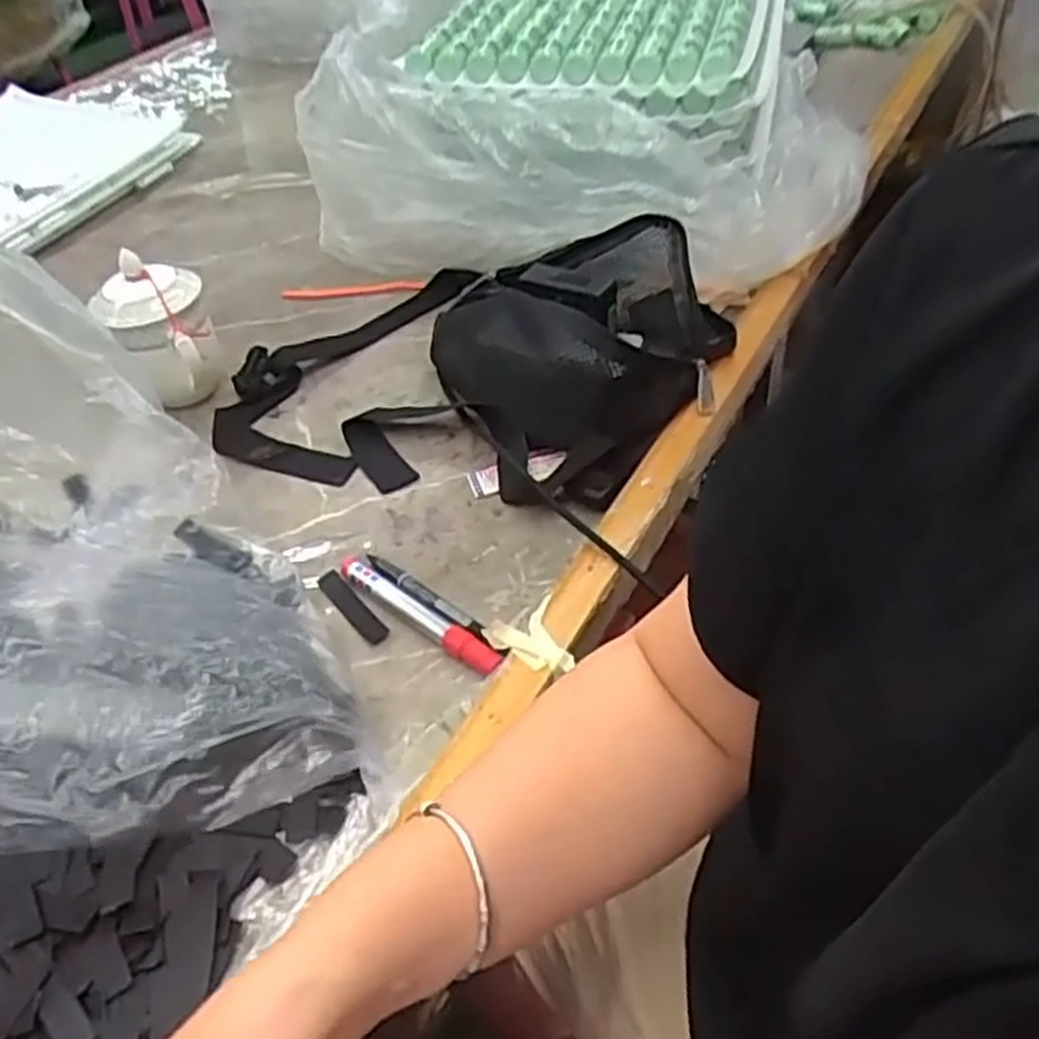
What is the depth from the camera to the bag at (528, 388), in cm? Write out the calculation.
Opposite edges: (214, 450), (657, 591)
True size across the line of sight ~ 36.9 cm
Apparent size = sqrt((657 - 214)**2 + (591 - 450)**2) = 465 px
Focal length ~ 870 px
Distance = focal length * true size / apparent size = 870 * 36.9 / 465 = 69.0 cm
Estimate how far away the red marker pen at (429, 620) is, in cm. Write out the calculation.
Opposite edges: (341, 562), (497, 668)
True size across the line of sight ~ 11.8 cm
Apparent size = sqrt((497 - 341)**2 + (668 - 562)**2) = 189 px
Distance = focal length * true size / apparent size = 870 * 11.8 / 189 = 54.3 cm
